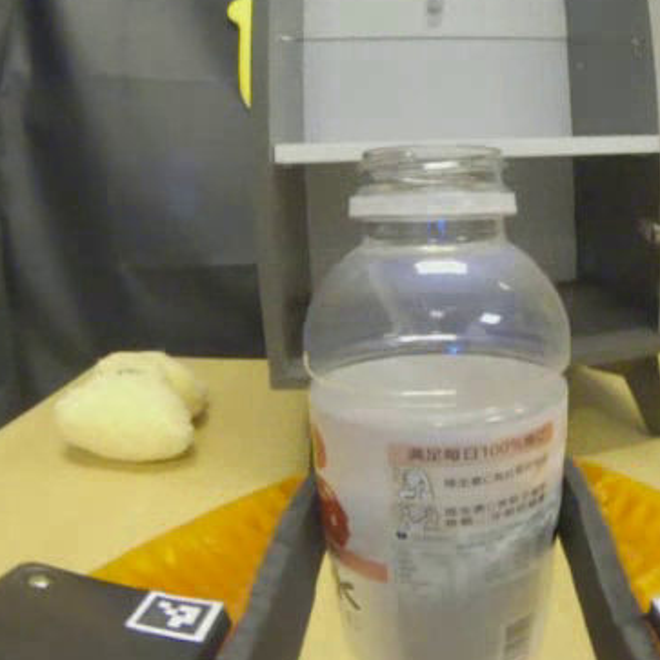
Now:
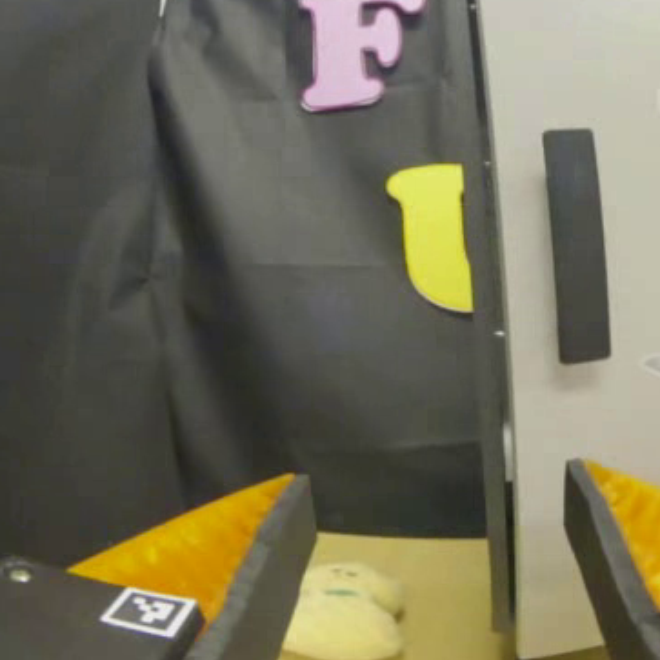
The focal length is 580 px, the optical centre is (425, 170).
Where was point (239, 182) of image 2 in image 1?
[90, 8]
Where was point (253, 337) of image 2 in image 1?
[86, 150]
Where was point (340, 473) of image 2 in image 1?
[161, 290]
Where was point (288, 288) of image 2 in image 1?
[122, 102]
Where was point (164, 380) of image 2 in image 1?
[1, 195]
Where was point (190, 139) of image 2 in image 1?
out of view
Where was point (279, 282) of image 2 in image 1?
[114, 97]
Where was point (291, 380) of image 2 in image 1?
[118, 192]
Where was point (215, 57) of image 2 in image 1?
out of view
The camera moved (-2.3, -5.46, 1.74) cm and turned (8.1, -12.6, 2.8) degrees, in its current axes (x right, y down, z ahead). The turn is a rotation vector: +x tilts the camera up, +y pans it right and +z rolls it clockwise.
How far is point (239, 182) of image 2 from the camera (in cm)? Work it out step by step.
Match in image 1: (90, 8)
Lens distortion: too large to triangulate
Depth: about 27.4 cm
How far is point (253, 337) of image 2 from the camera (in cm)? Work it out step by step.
Match in image 1: (86, 150)
Lens distortion: too large to triangulate
Depth: about 24.6 cm
